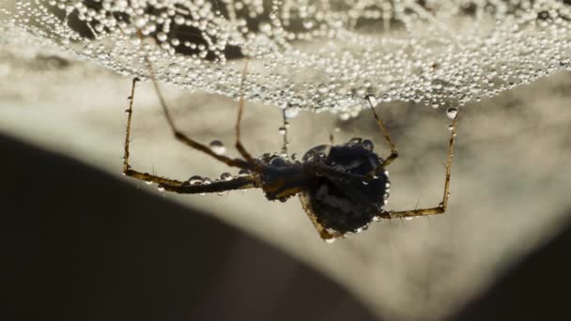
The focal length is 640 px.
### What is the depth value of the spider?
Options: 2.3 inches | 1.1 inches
1.1 inches

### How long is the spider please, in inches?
0.6 inches

